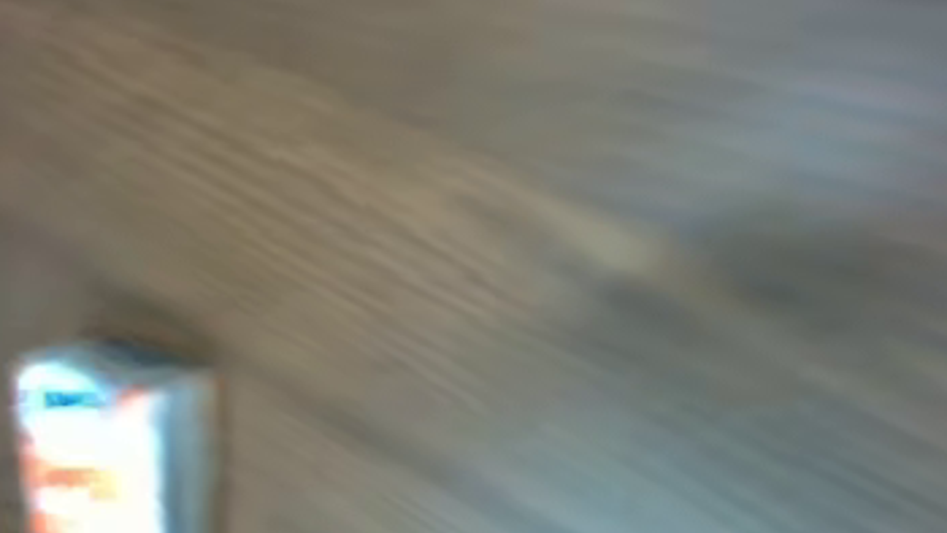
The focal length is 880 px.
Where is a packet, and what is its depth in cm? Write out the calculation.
Pixel: (117, 474)
Edge pixels: (22, 481), (217, 481)
Size in the image = 217 - 22 = 195 px
Actual size: about 5.6 cm
Depth = focal length * actual size / size in the image = 880 * 5.6 / 195 = 25.3 cm
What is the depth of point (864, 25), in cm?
15.2
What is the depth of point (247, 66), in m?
0.218
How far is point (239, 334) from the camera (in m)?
0.244
